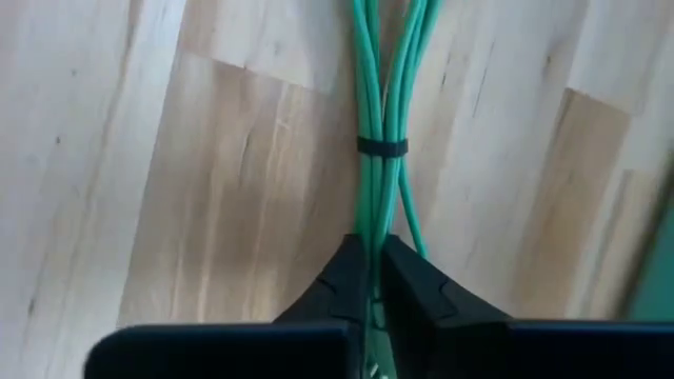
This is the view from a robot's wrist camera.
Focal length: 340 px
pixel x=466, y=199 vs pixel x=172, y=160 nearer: pixel x=172, y=160
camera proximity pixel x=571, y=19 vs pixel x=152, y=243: pixel x=152, y=243
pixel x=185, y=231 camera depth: 9.3 cm
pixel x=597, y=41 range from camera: 11.9 cm
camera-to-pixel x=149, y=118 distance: 8.5 cm
